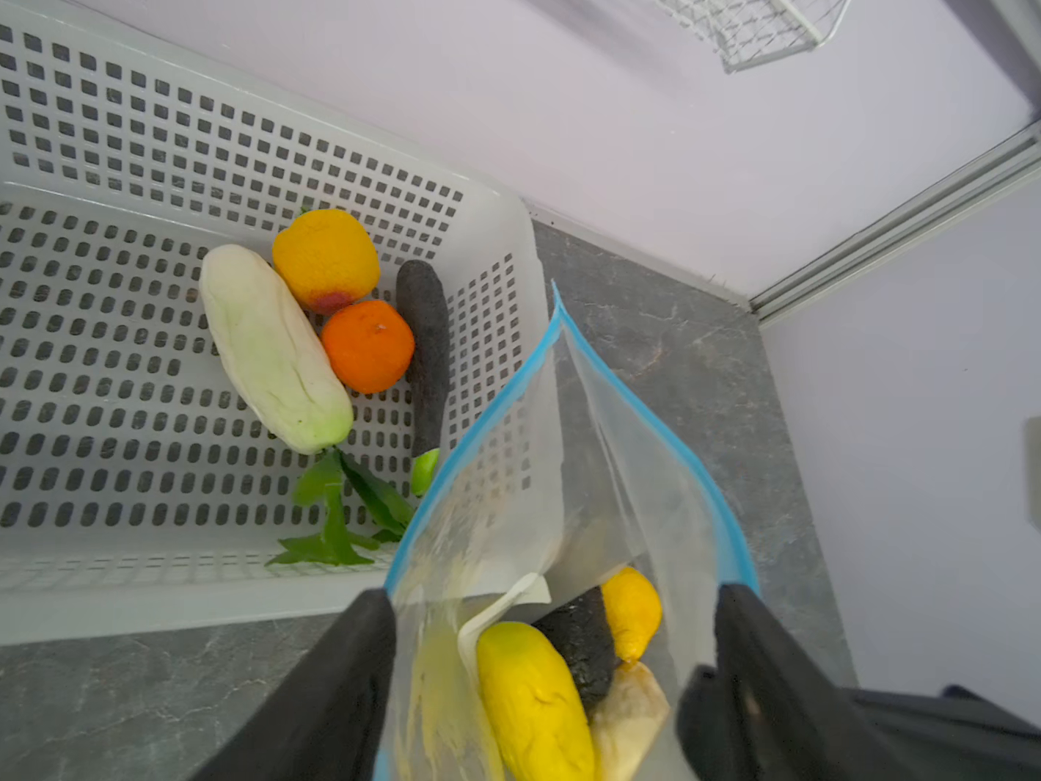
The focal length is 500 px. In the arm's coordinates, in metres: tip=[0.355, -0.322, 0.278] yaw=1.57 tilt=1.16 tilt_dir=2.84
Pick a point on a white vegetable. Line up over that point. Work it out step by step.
White vegetable: pixel (269, 348)
Where the gripper would land: (277, 676)
Gap right in the picture: about -0.054 m
Gap up in the picture: about 0.148 m
Picture right, in the arm's axes = (cos(yaw), sin(yaw)) = (cos(1.57), sin(1.57)) = (0.001, 1.000)
Picture up, in the arm's axes = (-sin(yaw), cos(yaw)) = (-1.000, 0.001)
Move = gap right * picture right + gap up * picture up = -0.054 * (0.001, 1.000) + 0.148 * (-1.000, 0.001) = (-0.148, -0.054) m
New position = tip + move = (0.355, -0.322) + (-0.148, -0.054) = (0.207, -0.376) m
Length of the move = sqrt((-0.148)^2 + (-0.054)^2) = 0.158 m
Already lined up (within 0.02 m)? 0.158 >= 0.02, so no
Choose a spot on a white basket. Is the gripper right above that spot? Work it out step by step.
White basket: pixel (64, 485)
Where the gripper would land: (277, 676)
Gap right in the picture: about -0.121 m
Gap up in the picture: about 0.075 m
Picture right, in the arm's axes = (cos(yaw), sin(yaw)) = (cos(1.57), sin(1.57)) = (0.001, 1.000)
Picture up, in the arm's axes = (-sin(yaw), cos(yaw)) = (-1.000, 0.001)
Move = gap right * picture right + gap up * picture up = -0.121 * (0.001, 1.000) + 0.075 * (-1.000, 0.001) = (-0.075, -0.121) m
New position = tip + move = (0.355, -0.322) + (-0.075, -0.121) = (0.280, -0.443) m
Length of the move = sqrt((-0.075)^2 + (-0.121)^2) = 0.142 m
Lined up (within 0.02 m)? 0.142 >= 0.02, so no
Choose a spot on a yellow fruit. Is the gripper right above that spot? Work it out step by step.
Yellow fruit: pixel (533, 708)
Where the gripper would land: (277, 676)
Gap right in the picture: about 0.108 m
Gap up in the picture: about -0.015 m
Picture right, in the arm's axes = (cos(yaw), sin(yaw)) = (cos(1.57), sin(1.57)) = (0.001, 1.000)
Picture up, in the arm's axes = (-sin(yaw), cos(yaw)) = (-1.000, 0.001)
Move = gap right * picture right + gap up * picture up = 0.108 * (0.001, 1.000) + (-0.015) * (-1.000, 0.001) = (0.015, 0.108) m
New position = tip + move = (0.355, -0.322) + (0.015, 0.108) = (0.370, -0.214) m
Length of the move = sqrt(0.015^2 + 0.108^2) = 0.109 m
Lined up (within 0.02 m)? 0.109 >= 0.02, so no
